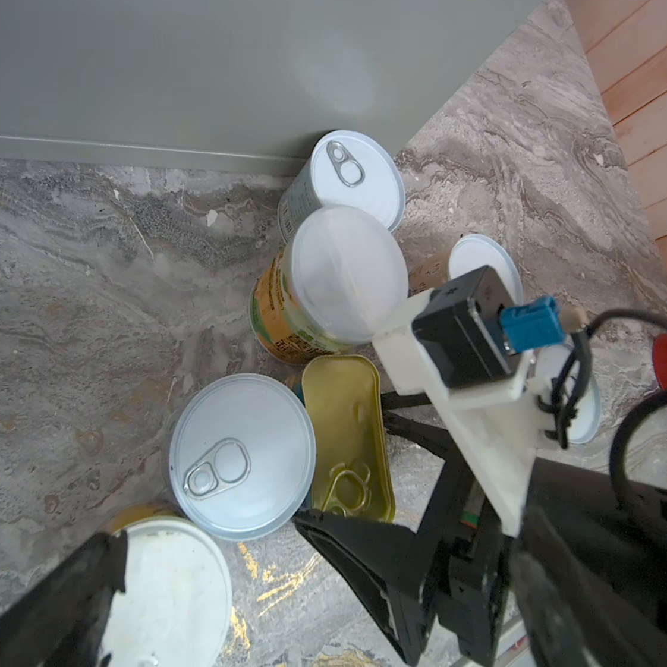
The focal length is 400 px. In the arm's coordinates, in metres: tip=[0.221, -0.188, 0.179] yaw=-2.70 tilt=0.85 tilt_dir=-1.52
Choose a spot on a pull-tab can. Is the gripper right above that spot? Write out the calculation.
Pull-tab can: at (241, 453)
Spot straight below the gripper: (215, 504)
Offset right in the image ≈ 0.012 m
Offset up in the image ≈ 0.022 m
Image right, in the arm's axes = (cos(yaw), sin(yaw)) = (cos(-2.70), sin(-2.70)) = (-0.904, -0.427)
Image up, in the arm's axes = (-sin(yaw), cos(yaw)) = (0.427, -0.904)
Move = offset right × image right + offset up × image up = 0.012 × (-0.904, -0.427) + 0.022 × (0.427, -0.904) = (-0.001, -0.025) m
New position = tip + move = (0.221, -0.188) + (-0.001, -0.025) = (0.220, -0.213) m
Length of the move = √((-0.001)² + (-0.025)²) = 0.025 m
Lined up (within 0.02 m)? 0.025 ≥ 0.02, so no
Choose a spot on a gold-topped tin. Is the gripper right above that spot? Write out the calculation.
Gold-topped tin: at (346, 436)
Spot straight below the gripper: (215, 504)
Offset right in the image ≈ 0.080 m
Offset up in the image ≈ 0.031 m
Image right, in the arm's axes = (cos(yaw), sin(yaw)) = (cos(-2.70), sin(-2.70)) = (-0.904, -0.427)
Image up, in the arm's axes = (-sin(yaw), cos(yaw)) = (0.427, -0.904)
Move = offset right × image right + offset up × image up = 0.080 × (-0.904, -0.427) + 0.031 × (0.427, -0.904) = (-0.059, -0.062) m
New position = tip + move = (0.221, -0.188) + (-0.059, -0.062) = (0.162, -0.250) m
Length of the move = √((-0.059)² + (-0.062)²) = 0.086 m
Lined up (within 0.02 m)? 0.086 ≥ 0.02, so no
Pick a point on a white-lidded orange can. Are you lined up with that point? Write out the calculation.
White-lidded orange can: at (173, 584)
Spot straight below the gripper: (215, 504)
Offset right in the image ≈ -0.018 m
Offset up in the image ≈ -0.027 m
Image right, in the arm's axes = (cos(yaw), sin(yaw)) = (cos(-2.70), sin(-2.70)) = (-0.904, -0.427)
Image up, in the arm's axes = (-sin(yaw), cos(yaw)) = (0.427, -0.904)
Move = offset right × image right + offset up × image up = -0.018 × (-0.904, -0.427) + (-0.027) × (0.427, -0.904) = (0.005, 0.032) m
New position = tip + move = (0.221, -0.188) + (0.005, 0.032) = (0.226, -0.156) m
Length of the move = √(0.005² + 0.032²) = 0.032 m
Lined up (within 0.02 m)? 0.032 ≥ 0.02, so no
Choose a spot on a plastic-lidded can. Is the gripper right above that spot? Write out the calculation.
Plastic-lidded can: at (346, 278)
Spot straight below the gripper: (215, 504)
Offset right in the image ≈ 0.059 m
Offset up in the image ≈ 0.107 m
Image right, in the arm's axes = (cos(yaw), sin(yaw)) = (cos(-2.70), sin(-2.70)) = (-0.904, -0.427)
Image up, in the arm's axes = (-sin(yaw), cos(yaw)) = (0.427, -0.904)
Move = offset right × image right + offset up × image up = 0.059 × (-0.904, -0.427) + 0.107 × (0.427, -0.904) = (-0.008, -0.122) m
New position = tip + move = (0.221, -0.188) + (-0.008, -0.122) = (0.213, -0.310) m
Length of the move = √((-0.008)² + (-0.122)²) = 0.122 m
Lined up (within 0.02 m)? 0.122 ≥ 0.02, so no
